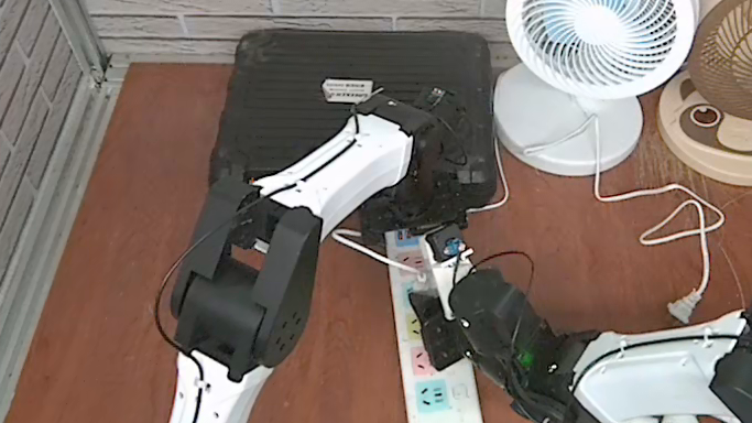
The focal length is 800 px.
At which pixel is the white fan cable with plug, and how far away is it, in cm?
(685, 312), 94.3 cm
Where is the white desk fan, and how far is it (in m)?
(598, 29), 0.938 m
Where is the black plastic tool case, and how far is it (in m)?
(285, 88), 1.088 m
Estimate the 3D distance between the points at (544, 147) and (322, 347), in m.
0.391
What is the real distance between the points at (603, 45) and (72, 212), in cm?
73.2
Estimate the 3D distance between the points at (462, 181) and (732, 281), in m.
0.361
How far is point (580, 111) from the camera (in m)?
1.121
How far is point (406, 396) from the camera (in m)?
0.875
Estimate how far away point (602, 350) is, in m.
0.673
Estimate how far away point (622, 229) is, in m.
1.045
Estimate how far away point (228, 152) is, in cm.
102.3
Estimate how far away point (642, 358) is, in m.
0.615
